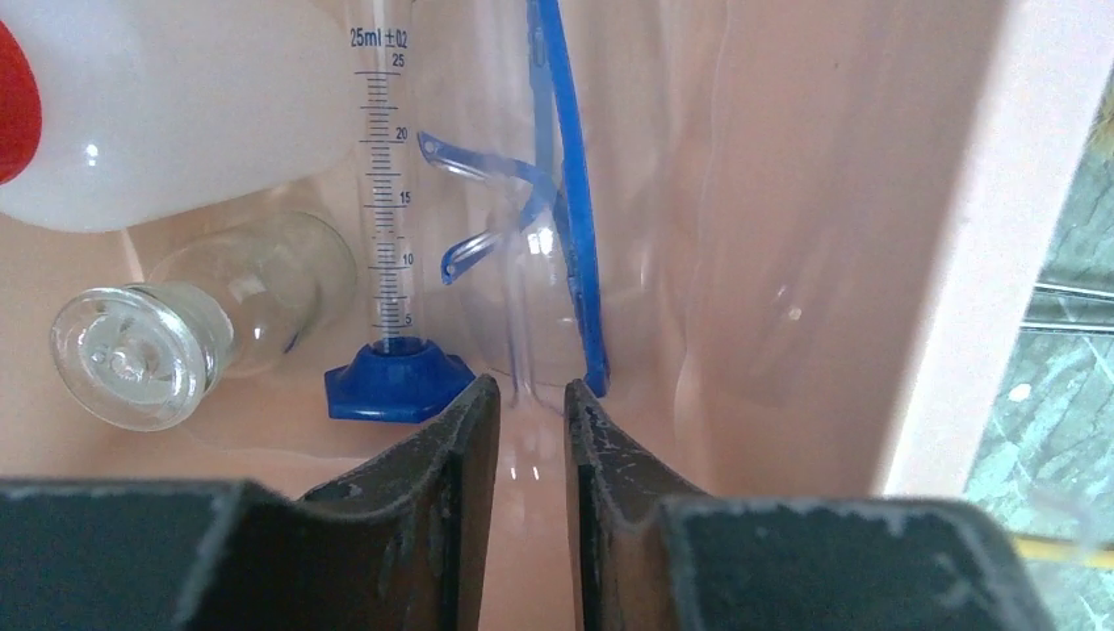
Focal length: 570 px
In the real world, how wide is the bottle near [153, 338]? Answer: 3.8 centimetres
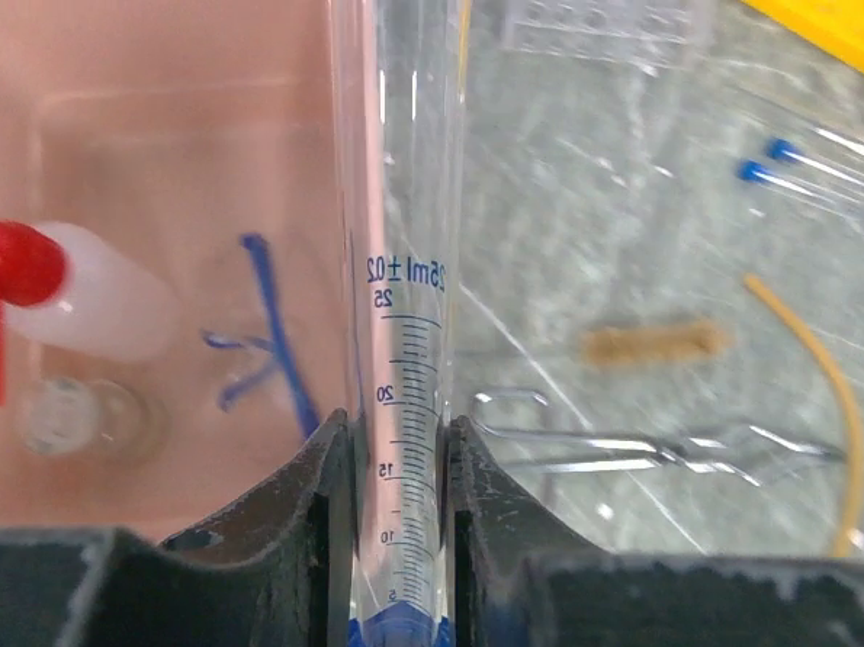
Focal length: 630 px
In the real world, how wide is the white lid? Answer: 3.6 centimetres
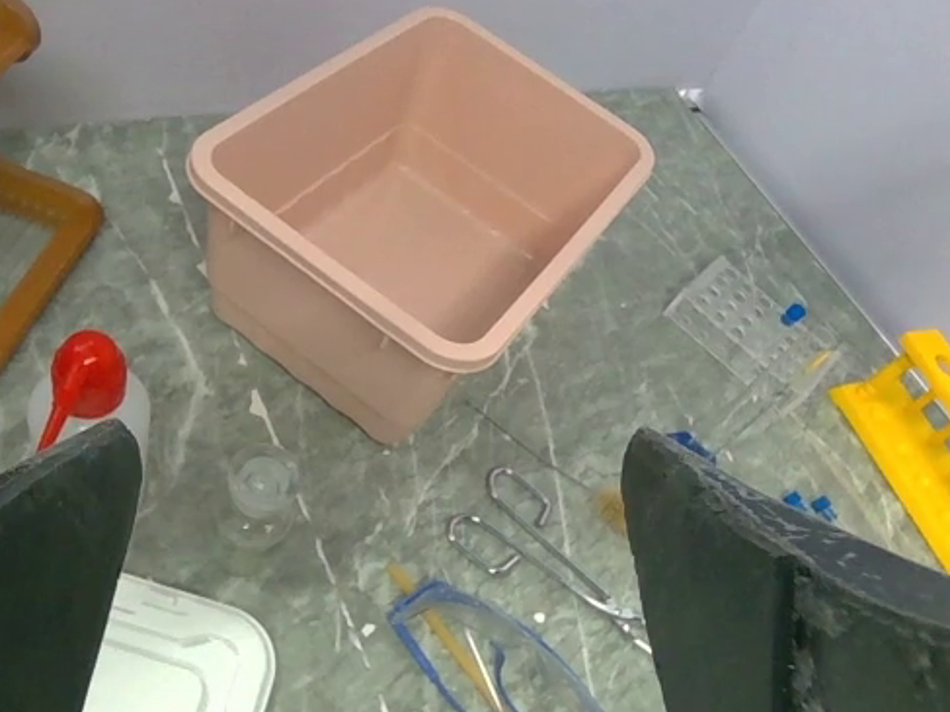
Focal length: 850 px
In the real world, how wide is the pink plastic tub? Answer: 21.3 centimetres
